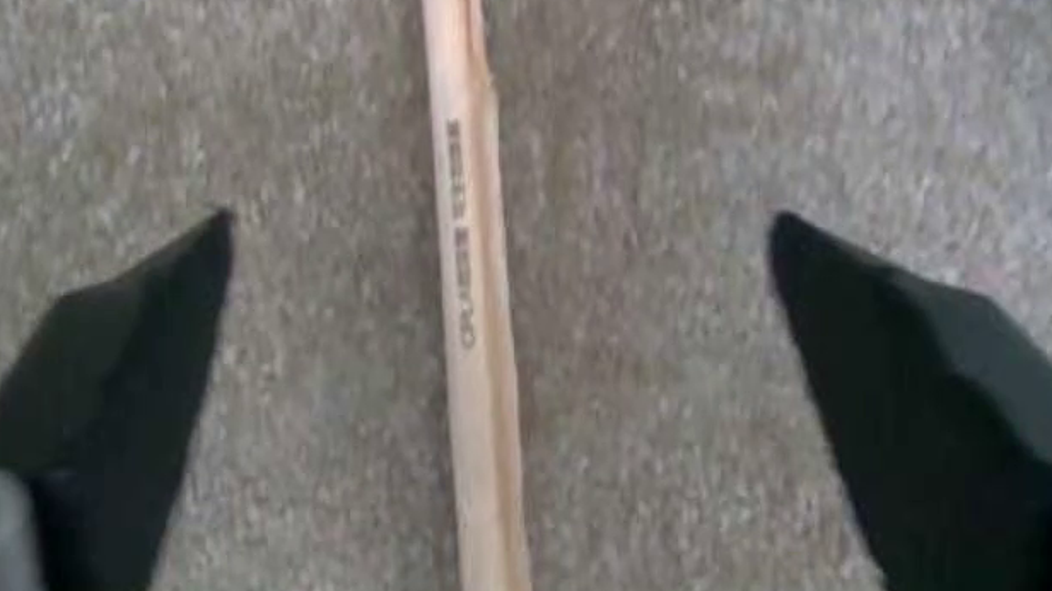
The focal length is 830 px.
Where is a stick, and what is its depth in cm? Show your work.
Location: (468, 234)
Edge pixels: (438, 231), (504, 227)
Size in the image = √((504 − 438)² + (231 − 227)²) = 66 px
Real size ≈ 1.4 cm
Distance from the camera = focal length × real size / size in the image = 830 × 1.4 / 66 = 17.6 cm
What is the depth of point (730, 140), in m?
0.19
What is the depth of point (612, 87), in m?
0.19
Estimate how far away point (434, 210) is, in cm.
19.1
